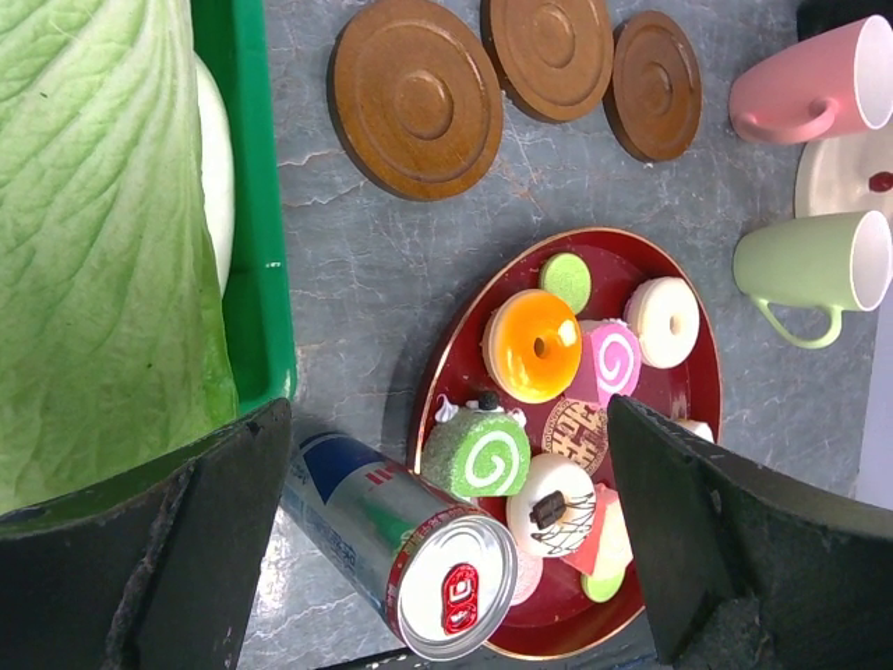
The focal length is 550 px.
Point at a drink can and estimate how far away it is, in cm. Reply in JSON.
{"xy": [433, 561], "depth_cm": 18.3}
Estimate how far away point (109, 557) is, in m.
0.072
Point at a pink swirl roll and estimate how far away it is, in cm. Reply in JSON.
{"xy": [609, 370], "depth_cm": 36.7}
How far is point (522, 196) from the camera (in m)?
0.363
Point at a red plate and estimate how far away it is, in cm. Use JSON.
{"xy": [560, 621], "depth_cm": 40.7}
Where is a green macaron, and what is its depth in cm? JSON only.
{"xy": [565, 278], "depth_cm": 37.3}
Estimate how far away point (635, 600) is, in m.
0.429
